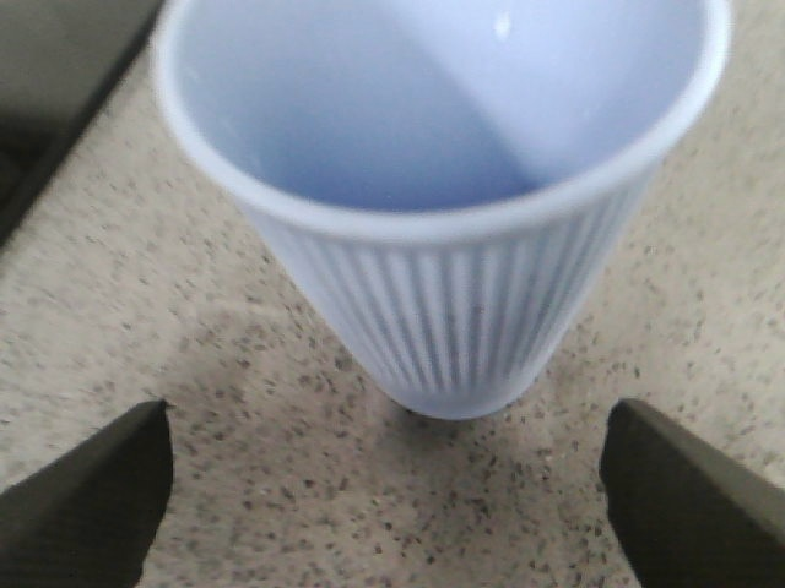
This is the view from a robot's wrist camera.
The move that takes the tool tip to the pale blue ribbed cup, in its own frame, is 0.4 inches right, 1.8 inches up and 2.1 inches forward.
